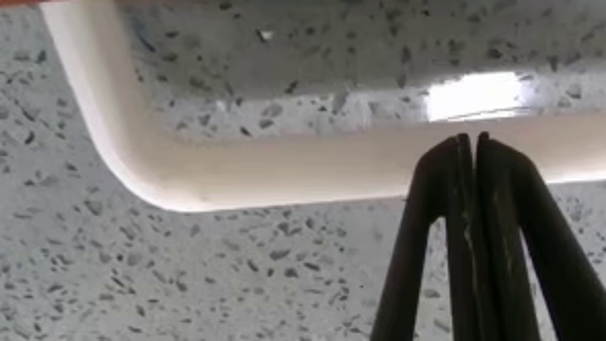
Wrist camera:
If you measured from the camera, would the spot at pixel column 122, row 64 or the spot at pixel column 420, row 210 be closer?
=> the spot at pixel column 420, row 210
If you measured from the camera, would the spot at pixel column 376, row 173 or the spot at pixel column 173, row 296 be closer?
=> the spot at pixel column 376, row 173
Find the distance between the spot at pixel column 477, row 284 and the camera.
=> 87 mm
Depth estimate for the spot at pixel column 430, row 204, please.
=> 105 mm
